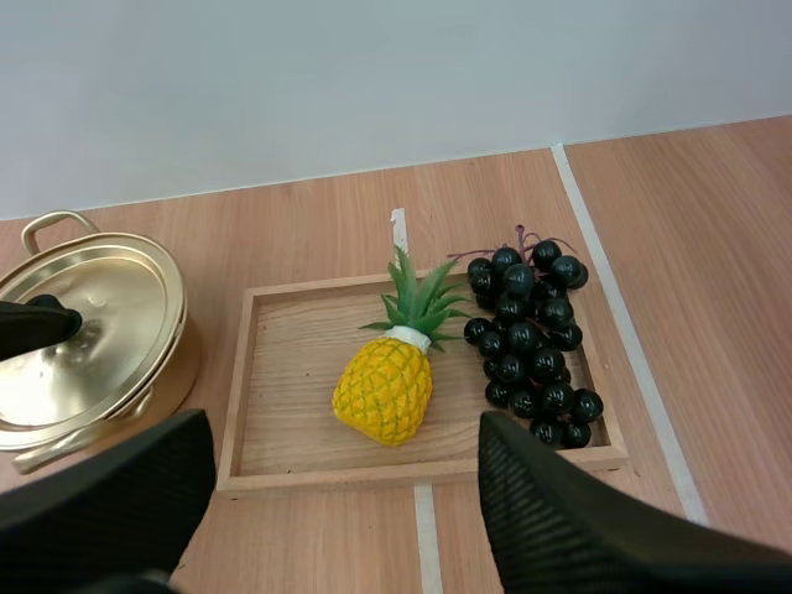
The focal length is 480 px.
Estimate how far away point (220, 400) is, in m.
0.371
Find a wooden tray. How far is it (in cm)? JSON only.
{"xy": [287, 442], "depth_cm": 33.7}
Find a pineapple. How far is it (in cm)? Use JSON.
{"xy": [384, 390], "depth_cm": 29.0}
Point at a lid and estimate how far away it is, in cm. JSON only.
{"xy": [119, 279], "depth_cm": 35.5}
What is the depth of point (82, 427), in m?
0.279
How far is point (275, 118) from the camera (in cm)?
43.3
